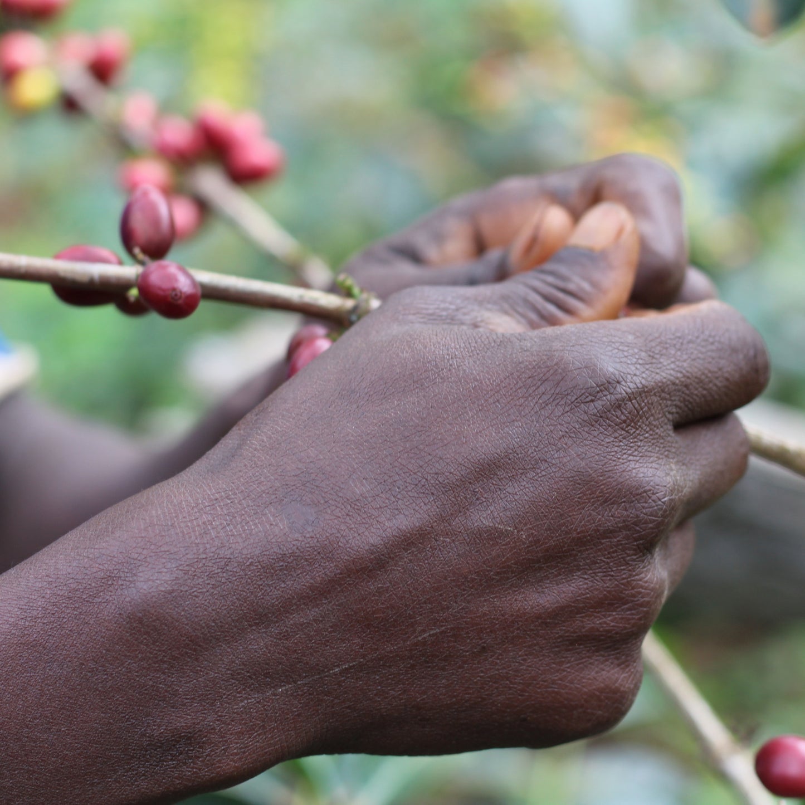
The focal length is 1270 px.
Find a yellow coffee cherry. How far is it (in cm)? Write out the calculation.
Pixel: (33, 89)
Opposite edges: (8, 101), (58, 78)
Span in the image = sqrt((58 - 8)^2 + (101 - 78)^2) = 55 px
Actual span ≈ 1.5 cm
Distance from the camera = focal length * actual span / span in the image = 1270 * 1.5 / 55 = 34.6 cm
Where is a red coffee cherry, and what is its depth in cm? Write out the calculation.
Pixel: (147, 224)
Opposite edges: (144, 260), (147, 184)
Span in the image = sqrt((147 - 144)^2 + (260 - 184)^2) = 76 px
Actual span ≈ 1.4 cm
Distance from the camera = focal length * actual span / span in the image = 1270 * 1.4 / 76 = 23.4 cm
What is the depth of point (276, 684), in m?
0.207
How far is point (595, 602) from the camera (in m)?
0.214
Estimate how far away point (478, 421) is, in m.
0.212
